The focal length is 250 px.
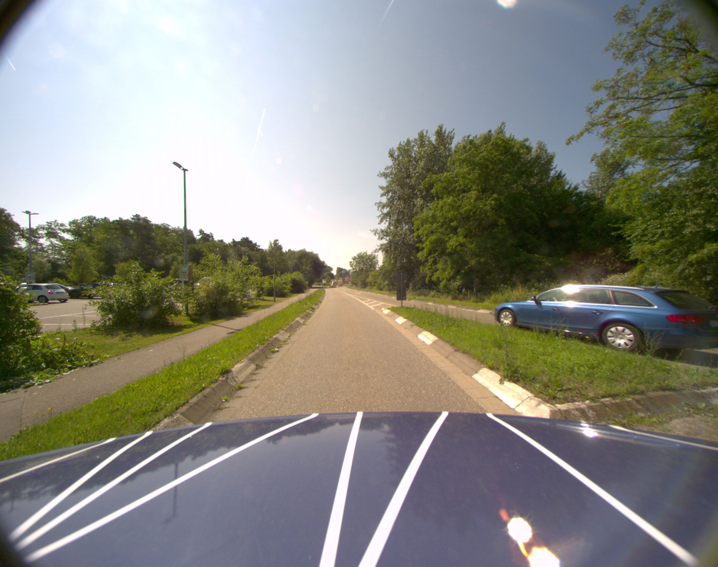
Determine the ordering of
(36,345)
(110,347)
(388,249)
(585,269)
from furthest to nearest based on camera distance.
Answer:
1. (388,249)
2. (585,269)
3. (110,347)
4. (36,345)

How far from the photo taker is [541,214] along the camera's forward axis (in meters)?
21.7

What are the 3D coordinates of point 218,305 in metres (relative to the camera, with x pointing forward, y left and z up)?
(14.17, 8.00, -1.06)

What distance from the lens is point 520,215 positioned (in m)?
21.5

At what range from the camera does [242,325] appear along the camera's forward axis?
11.1 metres

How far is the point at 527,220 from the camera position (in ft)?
66.9

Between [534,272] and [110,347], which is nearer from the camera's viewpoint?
[110,347]

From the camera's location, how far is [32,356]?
5513 mm

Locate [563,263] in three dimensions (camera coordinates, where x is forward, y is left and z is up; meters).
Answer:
(17.64, -14.21, 1.60)

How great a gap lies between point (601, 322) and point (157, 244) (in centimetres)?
9144

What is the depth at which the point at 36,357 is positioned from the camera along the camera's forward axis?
5.51 metres

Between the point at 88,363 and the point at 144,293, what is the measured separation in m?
6.84

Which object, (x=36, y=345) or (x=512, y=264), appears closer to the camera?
(x=36, y=345)

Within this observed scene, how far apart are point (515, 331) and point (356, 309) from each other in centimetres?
895

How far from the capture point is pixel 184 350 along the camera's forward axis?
7.24 m

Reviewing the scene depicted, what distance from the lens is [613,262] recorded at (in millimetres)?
17009

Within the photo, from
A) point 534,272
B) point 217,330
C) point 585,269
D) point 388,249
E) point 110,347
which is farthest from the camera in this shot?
point 388,249

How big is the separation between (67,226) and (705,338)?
115 m

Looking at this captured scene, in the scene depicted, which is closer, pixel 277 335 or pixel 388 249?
pixel 277 335

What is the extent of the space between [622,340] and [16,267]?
100578 millimetres

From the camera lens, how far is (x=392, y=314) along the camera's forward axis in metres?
11.7

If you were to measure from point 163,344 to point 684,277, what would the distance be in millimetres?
18426

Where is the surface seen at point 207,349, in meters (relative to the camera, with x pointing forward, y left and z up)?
(6.84, 4.16, -1.72)
